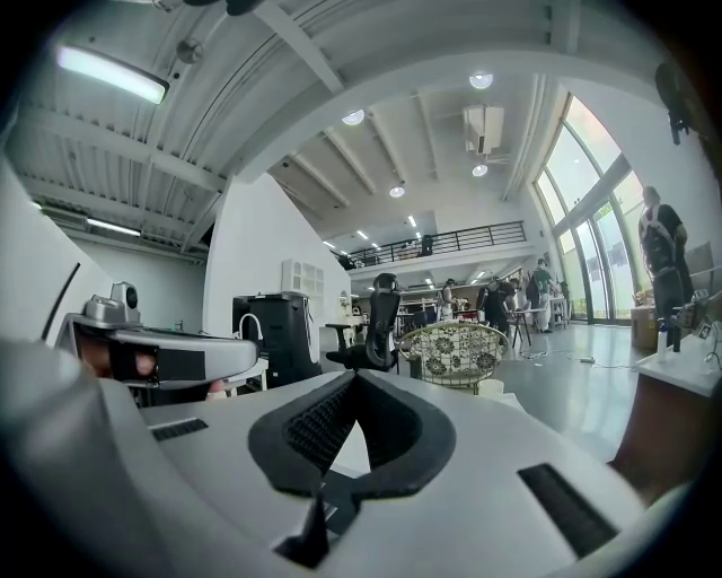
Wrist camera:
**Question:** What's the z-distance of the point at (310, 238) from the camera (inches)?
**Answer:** Around 155.8 inches.

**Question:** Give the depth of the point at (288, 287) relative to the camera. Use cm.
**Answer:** Around 294.6 centimeters.

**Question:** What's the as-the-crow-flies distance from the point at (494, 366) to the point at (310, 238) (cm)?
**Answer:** Around 408.2 centimeters.

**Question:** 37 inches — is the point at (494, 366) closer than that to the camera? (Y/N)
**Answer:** Y.

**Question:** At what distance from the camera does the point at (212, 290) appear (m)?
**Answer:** Around 1.266 meters.

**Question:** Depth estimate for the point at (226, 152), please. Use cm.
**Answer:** Around 135.0 centimeters.

